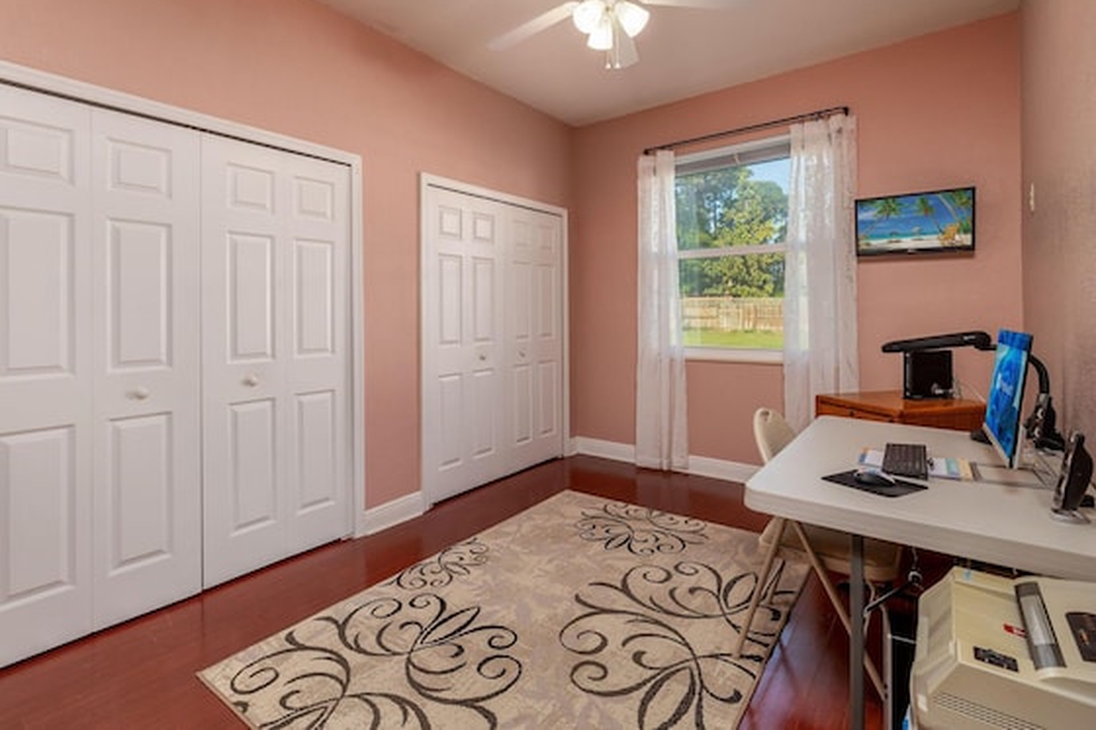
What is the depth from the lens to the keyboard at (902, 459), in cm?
168.1
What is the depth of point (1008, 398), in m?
1.50
